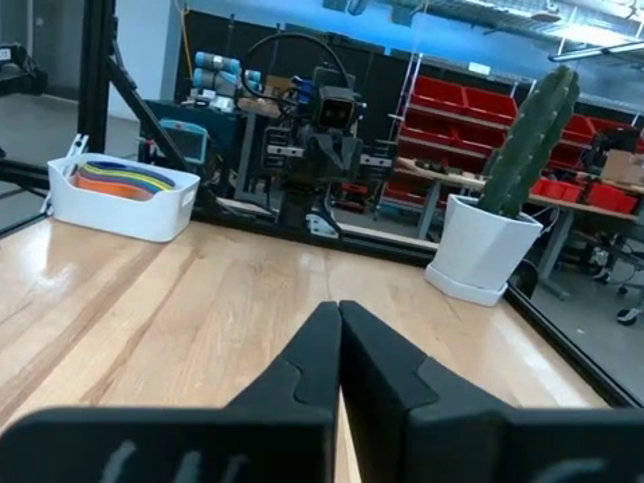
Say the depth of the basket at pixel (x=121, y=204).
I'd say 56.9 centimeters.
Which is the closer of the two, pixel (x=301, y=256) or pixel (x=526, y=81)?
pixel (x=301, y=256)
Kindly provide the distance between the basket at pixel (x=121, y=204) and pixel (x=526, y=81).
About 449.1 centimeters apart.
What distance separates pixel (x=576, y=244) from the camera?
387.2 centimeters, roughly.
Can you tell how far pixel (x=466, y=85) is from the camera?
410.6 centimeters, roughly.
What's the camera's distance to pixel (x=267, y=396)?
Looks like 6.0 centimeters.
Give the depth of pixel (x=31, y=420) relative to the camera.
Estimated at 3.3 centimeters.
